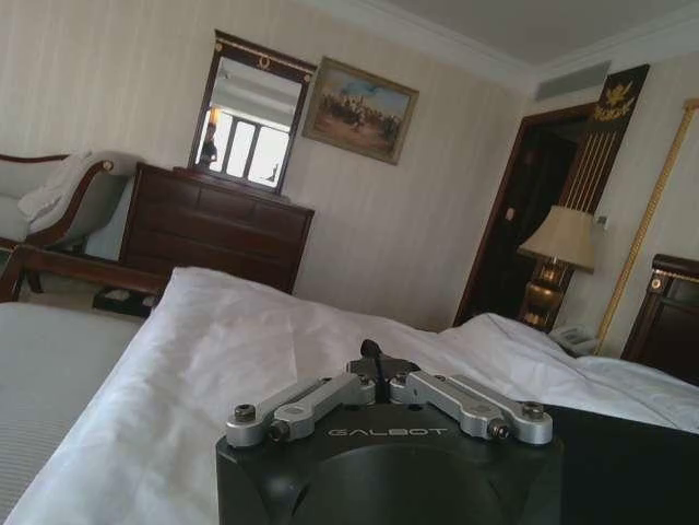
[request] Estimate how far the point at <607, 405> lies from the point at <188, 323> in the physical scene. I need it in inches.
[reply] 41.2 in
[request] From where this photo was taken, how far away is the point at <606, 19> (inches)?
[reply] 102.9 in
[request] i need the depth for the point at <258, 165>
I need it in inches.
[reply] 127.8 in
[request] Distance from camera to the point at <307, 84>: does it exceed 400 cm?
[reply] no
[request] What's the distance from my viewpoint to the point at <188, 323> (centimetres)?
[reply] 105.6 cm
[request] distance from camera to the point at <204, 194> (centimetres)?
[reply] 280.1 cm
